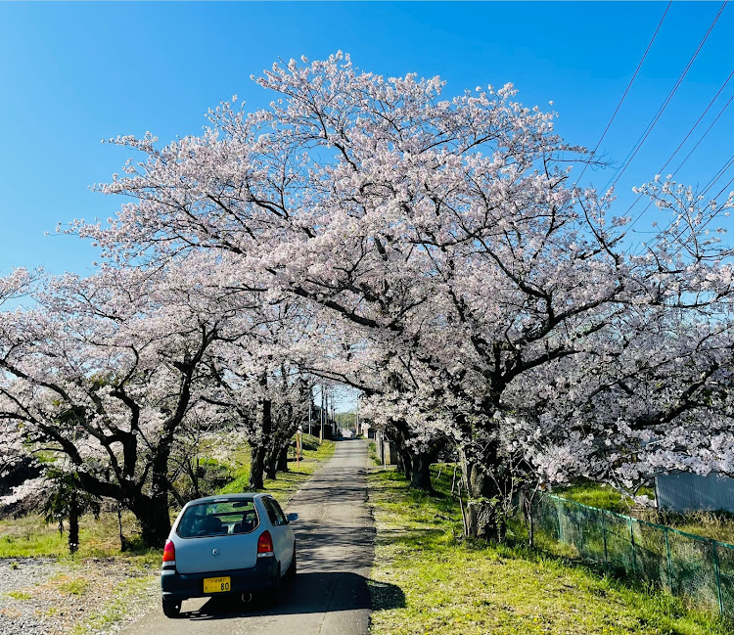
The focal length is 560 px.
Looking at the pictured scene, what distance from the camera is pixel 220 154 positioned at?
34.8 ft

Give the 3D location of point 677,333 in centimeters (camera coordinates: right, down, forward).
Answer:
(549, 28, 996)

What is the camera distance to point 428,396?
1228 cm

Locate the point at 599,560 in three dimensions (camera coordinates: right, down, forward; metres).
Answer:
(4.39, 4.58, 10.64)

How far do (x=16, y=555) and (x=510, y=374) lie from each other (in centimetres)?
1302

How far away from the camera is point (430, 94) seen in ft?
34.9

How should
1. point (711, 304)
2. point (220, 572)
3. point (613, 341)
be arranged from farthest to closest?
point (613, 341), point (711, 304), point (220, 572)

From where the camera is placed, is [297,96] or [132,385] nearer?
[297,96]

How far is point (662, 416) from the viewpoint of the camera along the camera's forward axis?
9.83 meters

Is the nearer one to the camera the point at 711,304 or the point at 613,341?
the point at 711,304

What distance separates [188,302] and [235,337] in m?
3.05

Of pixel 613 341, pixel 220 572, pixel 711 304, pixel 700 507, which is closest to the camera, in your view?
pixel 220 572

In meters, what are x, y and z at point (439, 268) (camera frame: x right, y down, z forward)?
(1.40, -0.94, 10.84)

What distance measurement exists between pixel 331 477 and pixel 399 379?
18282mm

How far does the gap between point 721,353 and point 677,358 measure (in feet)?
2.22

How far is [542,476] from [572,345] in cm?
258

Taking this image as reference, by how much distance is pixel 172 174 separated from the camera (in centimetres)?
1042

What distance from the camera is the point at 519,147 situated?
10289mm

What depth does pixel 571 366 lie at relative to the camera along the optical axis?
35.7 feet

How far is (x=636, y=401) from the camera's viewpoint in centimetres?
998

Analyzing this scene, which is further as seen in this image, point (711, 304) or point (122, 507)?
point (122, 507)

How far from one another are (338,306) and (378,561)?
15.8 feet

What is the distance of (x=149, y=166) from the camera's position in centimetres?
1061
